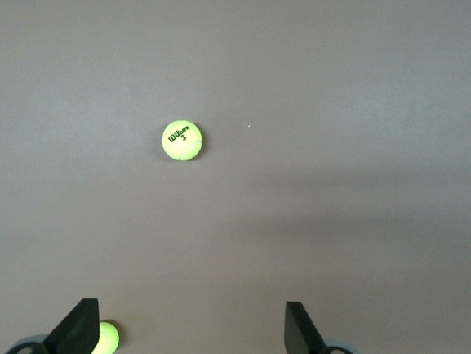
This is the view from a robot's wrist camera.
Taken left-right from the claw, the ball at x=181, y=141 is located 4.1 cm to the left.
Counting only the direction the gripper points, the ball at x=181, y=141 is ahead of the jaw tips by 37.2 cm.
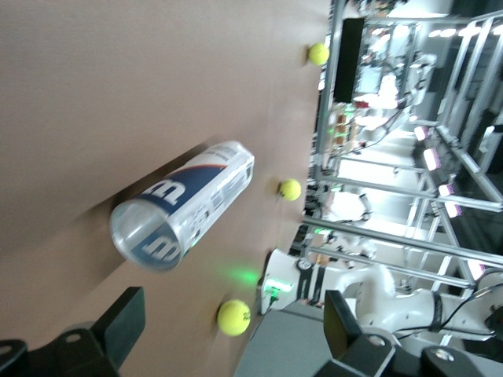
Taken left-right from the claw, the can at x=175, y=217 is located 5.8 cm to the left.
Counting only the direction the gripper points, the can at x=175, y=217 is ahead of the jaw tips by 10.6 cm.
